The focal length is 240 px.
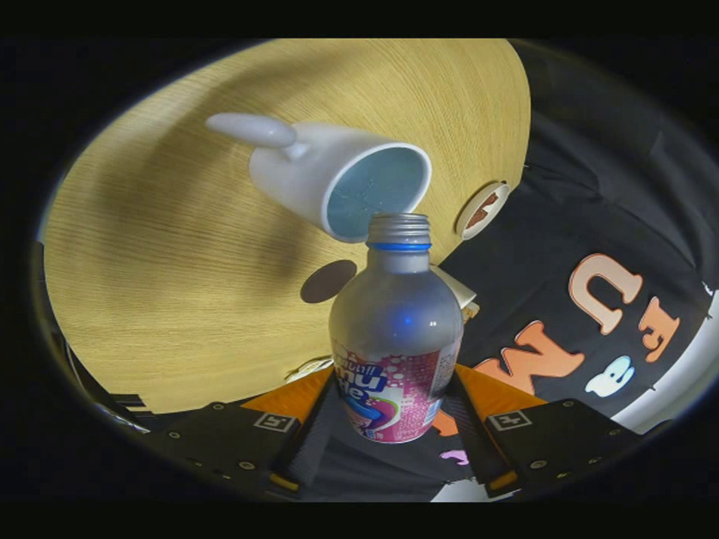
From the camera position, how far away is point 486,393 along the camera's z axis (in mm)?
92

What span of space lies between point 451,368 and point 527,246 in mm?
693

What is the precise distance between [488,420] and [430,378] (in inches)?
1.56

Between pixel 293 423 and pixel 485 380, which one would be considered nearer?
pixel 293 423

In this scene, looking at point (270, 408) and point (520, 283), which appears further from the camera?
point (520, 283)

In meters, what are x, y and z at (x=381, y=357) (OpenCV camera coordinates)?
(0.009, 0.042, 0.096)

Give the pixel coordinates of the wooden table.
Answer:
(198, 248)

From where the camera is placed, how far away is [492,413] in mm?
72

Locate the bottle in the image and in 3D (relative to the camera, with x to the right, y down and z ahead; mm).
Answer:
(395, 331), at (14, 28, 94)

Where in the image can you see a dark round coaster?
(328, 281)

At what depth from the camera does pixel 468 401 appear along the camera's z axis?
8.8 centimetres

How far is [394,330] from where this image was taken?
0.309 ft

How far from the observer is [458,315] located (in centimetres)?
10.5

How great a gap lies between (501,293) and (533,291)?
10.4 cm

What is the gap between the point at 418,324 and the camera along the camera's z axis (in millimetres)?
94

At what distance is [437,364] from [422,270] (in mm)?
50

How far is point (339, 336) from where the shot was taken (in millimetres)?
107

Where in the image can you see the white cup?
(331, 176)

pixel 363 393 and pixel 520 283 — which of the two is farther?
pixel 520 283

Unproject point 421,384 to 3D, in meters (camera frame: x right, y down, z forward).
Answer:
(0.028, 0.063, 0.101)

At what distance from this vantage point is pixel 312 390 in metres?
0.110
